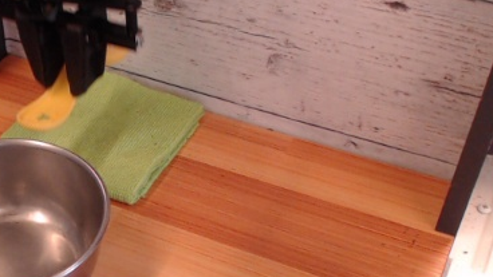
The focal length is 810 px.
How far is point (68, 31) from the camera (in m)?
0.46
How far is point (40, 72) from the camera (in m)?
0.50
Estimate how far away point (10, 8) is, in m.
0.48
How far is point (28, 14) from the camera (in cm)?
47.0
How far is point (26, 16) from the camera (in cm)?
47.1
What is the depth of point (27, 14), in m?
0.47
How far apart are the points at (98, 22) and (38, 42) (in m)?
0.04
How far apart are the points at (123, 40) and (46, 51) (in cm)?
5.8
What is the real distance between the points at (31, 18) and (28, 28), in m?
0.006
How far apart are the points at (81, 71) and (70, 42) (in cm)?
2.0
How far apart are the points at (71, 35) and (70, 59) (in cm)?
1.7
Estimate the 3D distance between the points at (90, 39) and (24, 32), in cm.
4.3
